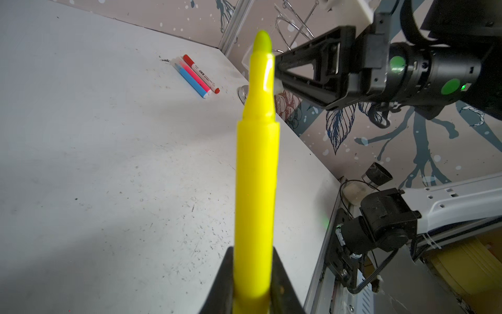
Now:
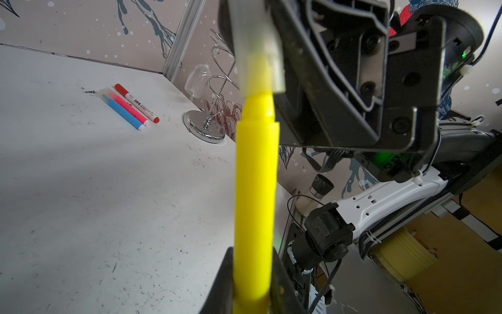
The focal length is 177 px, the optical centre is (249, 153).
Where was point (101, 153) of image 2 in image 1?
[177, 114]
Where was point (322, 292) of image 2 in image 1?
[369, 280]
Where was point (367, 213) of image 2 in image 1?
[442, 206]
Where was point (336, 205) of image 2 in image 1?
[401, 191]
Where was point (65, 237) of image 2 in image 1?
[158, 176]
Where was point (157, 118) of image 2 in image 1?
[217, 89]
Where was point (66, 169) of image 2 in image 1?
[154, 123]
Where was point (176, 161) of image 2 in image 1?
[234, 130]
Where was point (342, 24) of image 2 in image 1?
moved
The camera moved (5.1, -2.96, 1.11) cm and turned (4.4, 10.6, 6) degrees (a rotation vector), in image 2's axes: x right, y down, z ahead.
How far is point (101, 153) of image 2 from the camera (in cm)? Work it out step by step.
Match in image 1: (177, 114)
Lens distortion: small
Without the rotation = (177, 114) rotated by (-4.4, -10.6, -6) degrees = (133, 135)
Parallax in x = 133 - 101 = 32 px
Pixels from centre = 133 - 249 = -116 px
Depth = (focal length × move right - pixels from centre × move ahead) / parallax = (177 × 5.1 - (-116) × 1.11) / 32 = (902.7 - (-128.76)) / 32 = 1031.46 / 32 = 32.2 cm
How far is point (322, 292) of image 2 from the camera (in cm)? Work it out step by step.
Match in image 1: (369, 280)
Lens distortion: small, but non-square pixels can throw off triangulation
Depth ≈ 35.8 cm
